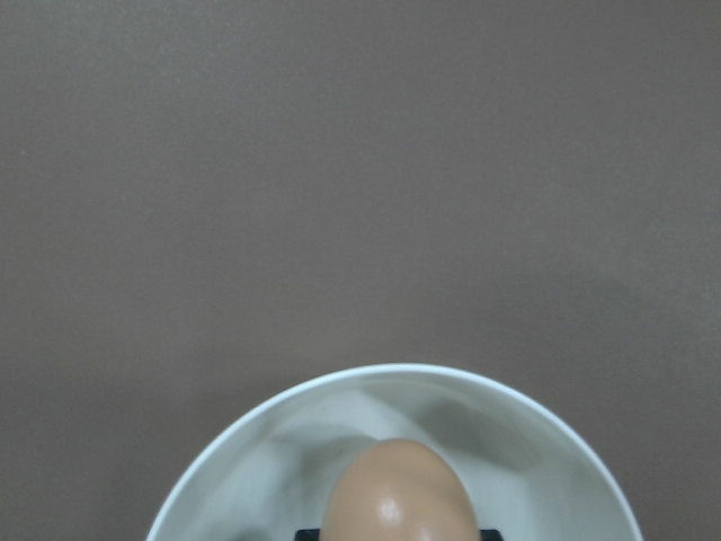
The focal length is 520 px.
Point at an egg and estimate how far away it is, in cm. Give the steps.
Location: (393, 491)
Edge pixels: (334, 490), (464, 490)
Apparent span = 464 - 334 = 130 px
True span ≈ 3.4 cm
Distance = focal length × true span / apparent span = 520 × 3.4 / 130 = 13.6 cm
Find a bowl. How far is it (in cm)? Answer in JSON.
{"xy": [225, 451], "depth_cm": 12.6}
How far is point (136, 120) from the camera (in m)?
0.165
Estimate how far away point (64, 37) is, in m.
0.164
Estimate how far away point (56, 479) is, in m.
0.158
